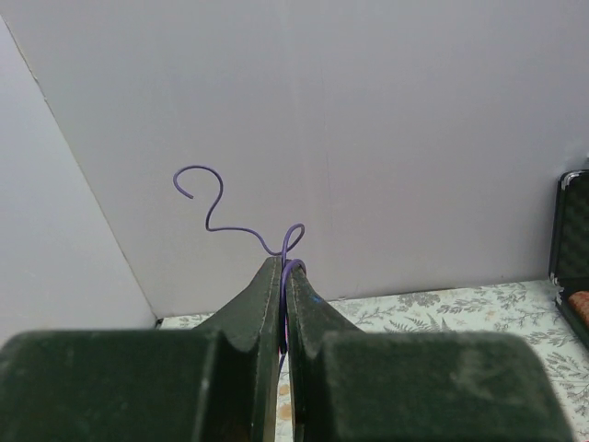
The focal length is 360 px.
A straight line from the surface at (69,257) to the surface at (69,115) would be 9 in long.
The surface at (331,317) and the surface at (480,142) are 23 in apart.
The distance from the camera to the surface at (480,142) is 23 in.
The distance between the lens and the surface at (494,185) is 24 in.
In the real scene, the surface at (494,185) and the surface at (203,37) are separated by 21 in, point to point.
